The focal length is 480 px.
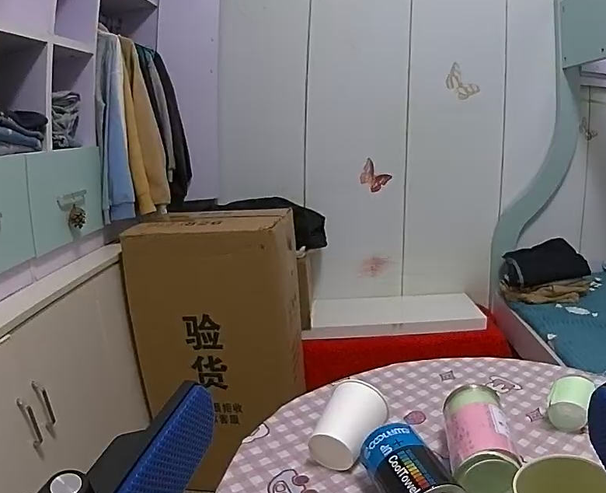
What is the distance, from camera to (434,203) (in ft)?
6.11

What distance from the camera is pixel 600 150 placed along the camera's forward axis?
174.2 centimetres

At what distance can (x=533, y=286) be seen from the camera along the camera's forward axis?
5.376 feet

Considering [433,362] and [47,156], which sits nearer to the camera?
[433,362]

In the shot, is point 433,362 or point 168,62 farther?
point 168,62

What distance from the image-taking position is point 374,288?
76.88 inches

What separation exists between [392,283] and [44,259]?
1.35 meters

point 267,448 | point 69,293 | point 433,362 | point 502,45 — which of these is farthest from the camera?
point 502,45

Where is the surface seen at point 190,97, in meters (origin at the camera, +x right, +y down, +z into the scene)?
(-0.451, -0.566, 1.758)

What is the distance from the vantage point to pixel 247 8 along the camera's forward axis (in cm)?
174.2

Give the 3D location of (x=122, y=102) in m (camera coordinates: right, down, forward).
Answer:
(-0.557, -0.422, 1.320)

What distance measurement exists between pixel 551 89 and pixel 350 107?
85.0 centimetres

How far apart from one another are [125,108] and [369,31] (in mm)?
982

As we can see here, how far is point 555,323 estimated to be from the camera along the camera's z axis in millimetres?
1427

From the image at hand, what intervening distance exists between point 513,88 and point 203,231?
136.4 cm

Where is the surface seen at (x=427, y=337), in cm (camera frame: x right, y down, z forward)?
(42.9, 31.8, 160.6)

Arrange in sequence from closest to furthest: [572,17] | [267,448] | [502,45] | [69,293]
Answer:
[267,448] → [69,293] → [572,17] → [502,45]

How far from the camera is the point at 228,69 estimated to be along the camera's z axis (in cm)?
179.8

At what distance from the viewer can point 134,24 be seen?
66.47 inches

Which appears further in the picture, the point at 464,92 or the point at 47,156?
the point at 464,92

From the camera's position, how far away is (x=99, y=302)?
113.3 cm

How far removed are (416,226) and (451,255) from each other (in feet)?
0.64

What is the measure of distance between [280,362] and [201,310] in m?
0.25
